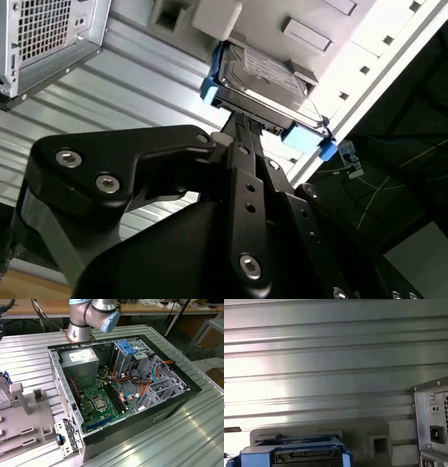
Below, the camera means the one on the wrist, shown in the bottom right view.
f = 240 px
i need the depth for the disk located at column 289, row 458
1. 21 cm
2. 12 cm
3. 37 cm
1
Measure the pale grey moulded holder located at column 367, row 431 to the ribbed metal counter located at column 310, row 342, straight line.
1. 46 cm
2. 17 cm
3. 10 cm
4. 28 cm
2
Determine whether the pale grey moulded holder located at column 367, row 431 is positioned farther from the camera than the point at column 269, row 466.
1. Yes
2. No
1
Give me the range from the camera to the ribbed metal counter located at column 310, row 342.
1. 18 cm
2. 39 cm
2
What is the distance between the camera and the point at column 258, row 389?
1. 4 cm
2. 18 cm
3. 37 cm
4. 8 cm
3
What's the depth of the point at column 304, row 411 in this frame?
1. 10 cm
2. 20 cm
3. 37 cm
4. 70 cm
3
